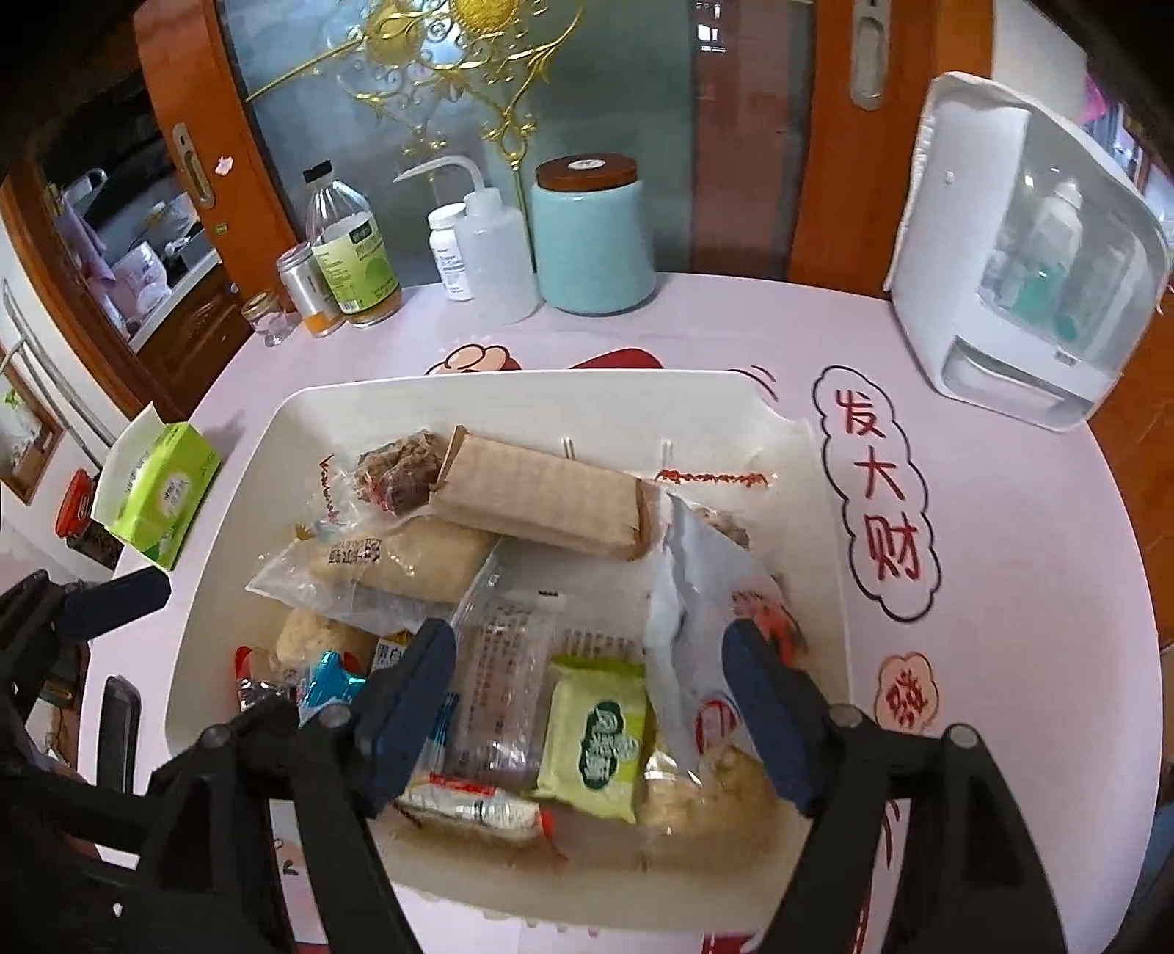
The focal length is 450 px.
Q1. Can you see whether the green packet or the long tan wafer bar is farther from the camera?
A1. the long tan wafer bar

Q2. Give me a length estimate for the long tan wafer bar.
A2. 11.6 cm

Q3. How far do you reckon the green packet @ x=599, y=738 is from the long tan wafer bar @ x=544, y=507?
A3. 12.6 cm

